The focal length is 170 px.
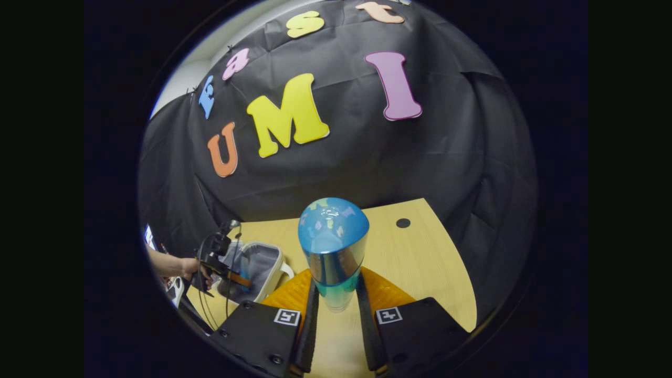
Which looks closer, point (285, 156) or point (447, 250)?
point (447, 250)

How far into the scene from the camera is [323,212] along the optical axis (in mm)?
81

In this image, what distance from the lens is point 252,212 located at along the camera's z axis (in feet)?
3.055

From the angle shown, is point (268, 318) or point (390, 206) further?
point (390, 206)

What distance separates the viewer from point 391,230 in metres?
0.603

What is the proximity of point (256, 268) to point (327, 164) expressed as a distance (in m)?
0.538

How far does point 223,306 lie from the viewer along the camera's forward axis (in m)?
0.439

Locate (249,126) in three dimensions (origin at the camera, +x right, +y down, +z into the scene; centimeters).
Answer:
(-39.8, -42.4, 67.0)

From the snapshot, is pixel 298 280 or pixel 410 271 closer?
pixel 298 280

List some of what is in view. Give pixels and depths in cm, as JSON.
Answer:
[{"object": "suitcase", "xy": [262, 268], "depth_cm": 55.0}, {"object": "table", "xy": [420, 263], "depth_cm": 43.2}, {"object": "shiny blue-capped bottle", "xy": [333, 247], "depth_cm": 7.1}]

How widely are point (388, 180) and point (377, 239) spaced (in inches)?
11.45

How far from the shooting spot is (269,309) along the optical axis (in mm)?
71

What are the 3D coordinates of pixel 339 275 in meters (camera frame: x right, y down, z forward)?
(0.004, 0.043, 0.085)

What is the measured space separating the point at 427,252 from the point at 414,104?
23.69 inches

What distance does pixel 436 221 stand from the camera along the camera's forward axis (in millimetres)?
563

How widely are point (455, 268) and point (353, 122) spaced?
65.4 cm

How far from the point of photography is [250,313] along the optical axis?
64 millimetres

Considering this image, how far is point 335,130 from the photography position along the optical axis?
612 millimetres
